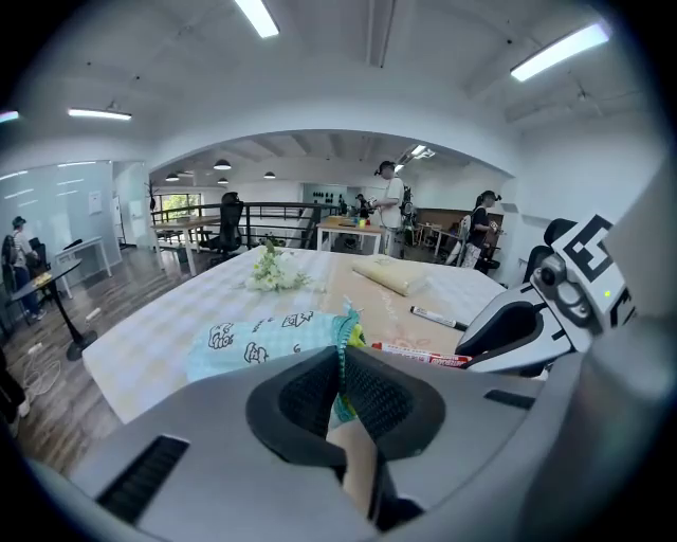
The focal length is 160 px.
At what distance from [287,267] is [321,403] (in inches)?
13.84

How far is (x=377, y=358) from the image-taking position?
8.5cm

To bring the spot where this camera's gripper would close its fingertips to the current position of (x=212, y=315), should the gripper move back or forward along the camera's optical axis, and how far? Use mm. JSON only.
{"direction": "forward", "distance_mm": 165}

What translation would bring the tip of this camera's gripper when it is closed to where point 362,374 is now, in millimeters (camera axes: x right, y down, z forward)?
(6, 7, -28)

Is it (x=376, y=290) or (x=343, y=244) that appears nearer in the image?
(x=376, y=290)

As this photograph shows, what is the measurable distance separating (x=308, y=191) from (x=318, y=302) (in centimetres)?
508.5

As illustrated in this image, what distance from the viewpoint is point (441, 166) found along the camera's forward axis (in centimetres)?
401.0

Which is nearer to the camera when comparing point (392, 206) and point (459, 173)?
point (392, 206)

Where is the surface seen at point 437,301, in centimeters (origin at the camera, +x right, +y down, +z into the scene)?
(28.7, 9.1, 41.3)

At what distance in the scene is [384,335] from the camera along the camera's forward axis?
284 millimetres

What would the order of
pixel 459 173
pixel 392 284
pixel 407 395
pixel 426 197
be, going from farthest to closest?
pixel 426 197
pixel 459 173
pixel 392 284
pixel 407 395

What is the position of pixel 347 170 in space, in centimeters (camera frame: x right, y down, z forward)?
(29.6, -302.2, 442.9)

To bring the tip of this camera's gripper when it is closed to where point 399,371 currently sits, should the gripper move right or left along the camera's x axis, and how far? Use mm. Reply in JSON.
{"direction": "right", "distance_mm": 22}

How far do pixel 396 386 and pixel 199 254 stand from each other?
3.765 m

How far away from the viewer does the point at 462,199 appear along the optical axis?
3.492 m

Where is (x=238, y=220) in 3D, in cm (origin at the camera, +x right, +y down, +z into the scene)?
(-148.0, -73.0, 210.6)

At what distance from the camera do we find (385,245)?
7.500 ft

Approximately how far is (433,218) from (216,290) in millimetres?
5770

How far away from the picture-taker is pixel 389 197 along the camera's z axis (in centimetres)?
200.6

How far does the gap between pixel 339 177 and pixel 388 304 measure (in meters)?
5.051

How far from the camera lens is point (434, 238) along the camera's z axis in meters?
4.505

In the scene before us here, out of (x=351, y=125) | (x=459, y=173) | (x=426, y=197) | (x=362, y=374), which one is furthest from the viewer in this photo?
(x=426, y=197)

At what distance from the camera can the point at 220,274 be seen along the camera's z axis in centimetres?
44.4

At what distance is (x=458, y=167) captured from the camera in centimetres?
343.0

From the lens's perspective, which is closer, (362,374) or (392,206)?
(362,374)

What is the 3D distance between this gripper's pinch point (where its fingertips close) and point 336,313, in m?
0.230

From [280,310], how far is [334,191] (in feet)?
16.547
